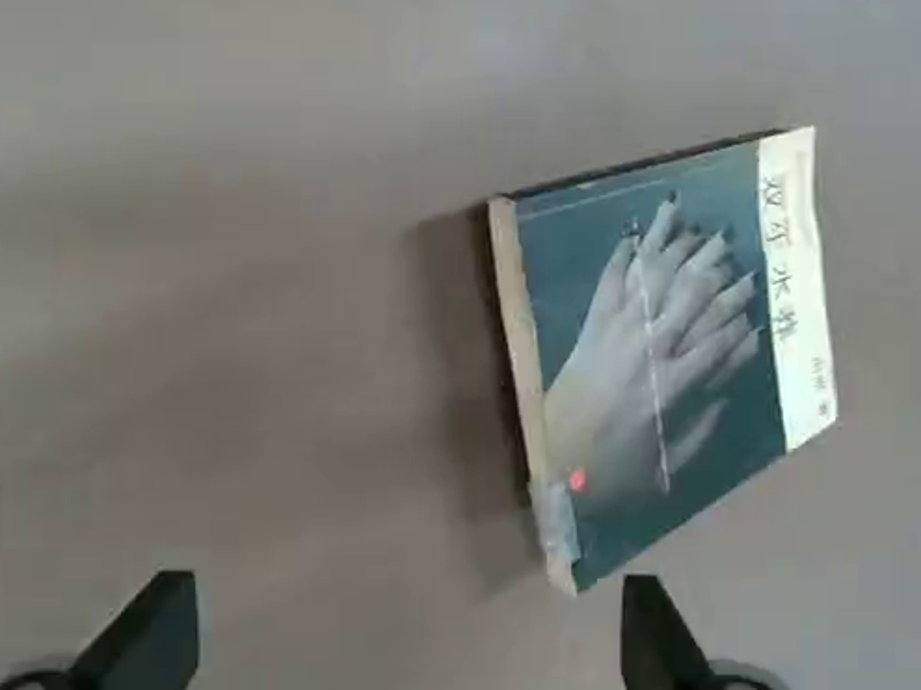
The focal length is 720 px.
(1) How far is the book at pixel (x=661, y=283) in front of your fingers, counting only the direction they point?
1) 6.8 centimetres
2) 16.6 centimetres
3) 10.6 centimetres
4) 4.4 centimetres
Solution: 2
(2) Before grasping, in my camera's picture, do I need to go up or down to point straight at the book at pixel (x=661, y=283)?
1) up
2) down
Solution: 1
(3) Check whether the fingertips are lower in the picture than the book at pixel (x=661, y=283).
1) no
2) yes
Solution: 2
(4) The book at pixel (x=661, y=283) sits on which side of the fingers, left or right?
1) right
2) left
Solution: 1
